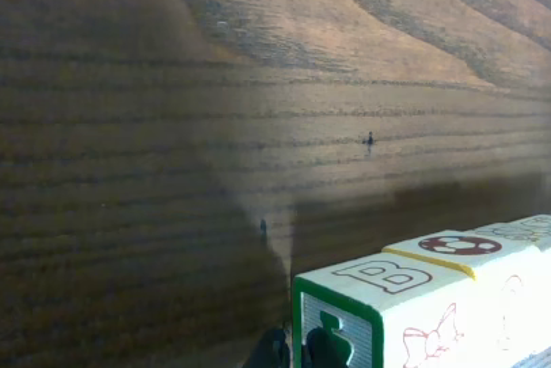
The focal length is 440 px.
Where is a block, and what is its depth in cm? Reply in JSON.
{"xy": [396, 304], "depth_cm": 8.3}
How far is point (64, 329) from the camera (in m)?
0.076
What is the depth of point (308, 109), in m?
0.103
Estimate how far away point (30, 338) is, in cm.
7.3
